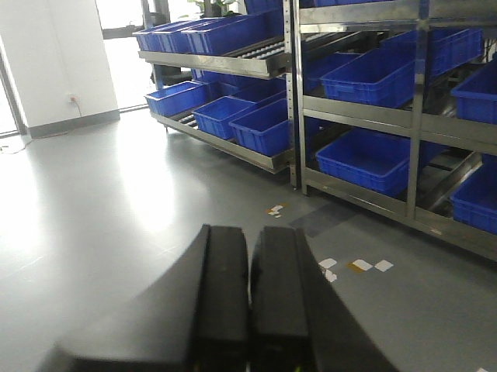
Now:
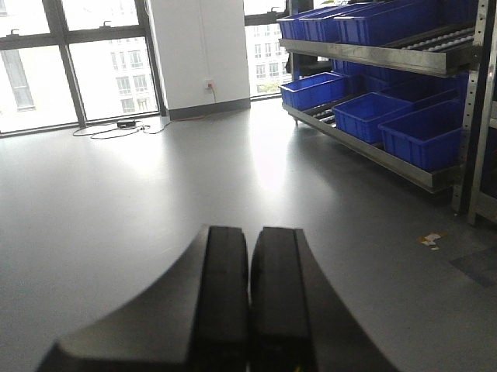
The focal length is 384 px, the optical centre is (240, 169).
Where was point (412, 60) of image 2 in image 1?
[245, 66]
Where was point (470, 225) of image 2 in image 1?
[305, 194]
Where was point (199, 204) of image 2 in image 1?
[70, 214]
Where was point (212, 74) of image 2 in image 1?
[74, 88]
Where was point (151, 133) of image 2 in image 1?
[11, 153]
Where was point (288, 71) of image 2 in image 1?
[153, 82]
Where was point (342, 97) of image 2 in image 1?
[202, 102]
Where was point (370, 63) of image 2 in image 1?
[216, 71]
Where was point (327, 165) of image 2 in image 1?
[194, 163]
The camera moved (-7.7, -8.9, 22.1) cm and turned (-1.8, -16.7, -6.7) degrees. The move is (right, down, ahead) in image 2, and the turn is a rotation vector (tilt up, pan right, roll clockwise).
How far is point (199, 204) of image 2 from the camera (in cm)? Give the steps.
In image 1: (70, 214)
Lens distortion: small
With the camera's turn undone = (70, 214) rotated by (1.8, 16.7, 6.7) degrees = (189, 186)
Shift in y = 186 - 204 = -18 px
Pixels from centre = 186 - 169 = 17 px
Depth = (focal length * move down - pixels from centre * move ahead) / shift = (384 * (-8.9) - 17 * 22.1) / (-18) = (-3417.6 - 375.7) / (-18) = -3793.3 / (-18) = 210.7 cm
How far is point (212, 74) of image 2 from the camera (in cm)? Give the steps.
In image 1: (74, 88)
Lens distortion: small
With the camera's turn undone = (74, 88) rotated by (1.8, 16.7, 6.7) degrees = (204, 70)
Shift in x = 204 - 212 = -8 px, too small to triangulate
Estimated depth: about 374.1 cm
